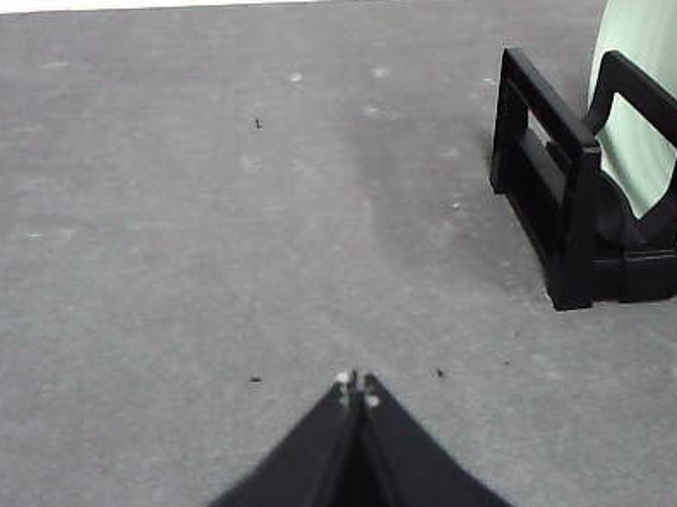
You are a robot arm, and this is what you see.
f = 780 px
Is pixel (645, 187) nearer the camera than pixel (12, 468), or is it the reverse?
Pixel (12, 468).
how far is pixel (105, 266) from pixel (12, 468) in real life
12.1 centimetres.
Estimate how far from the lens pixel (275, 235) is.
39.5 centimetres.
Could you estimate how far pixel (105, 266) is from the camera?
37.5 centimetres.
How far back from the lens is pixel (665, 406)?
28.8 centimetres.
